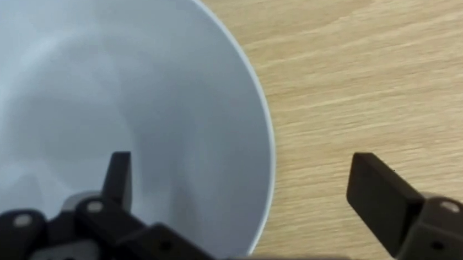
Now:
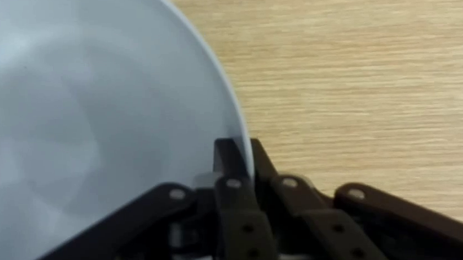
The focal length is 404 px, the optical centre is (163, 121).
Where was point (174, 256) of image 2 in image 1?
on the gripper
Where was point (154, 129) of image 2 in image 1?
hidden
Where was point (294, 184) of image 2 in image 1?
on the gripper
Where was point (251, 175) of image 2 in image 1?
on the gripper
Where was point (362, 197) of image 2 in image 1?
on the gripper
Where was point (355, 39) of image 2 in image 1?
out of view
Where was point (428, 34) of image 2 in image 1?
out of view
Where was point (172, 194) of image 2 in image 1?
on the gripper
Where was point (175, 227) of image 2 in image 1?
on the gripper
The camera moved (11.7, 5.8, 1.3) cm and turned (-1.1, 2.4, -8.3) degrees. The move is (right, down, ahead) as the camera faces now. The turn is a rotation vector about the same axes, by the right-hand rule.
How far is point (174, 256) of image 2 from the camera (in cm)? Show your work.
Same point in image 1: it moves with the camera, so can't triangulate
Estimated depth ~ 12.3 cm
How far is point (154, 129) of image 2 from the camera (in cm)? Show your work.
Same point in image 1: hidden, so can't triangulate
Estimated depth ~ 19.3 cm
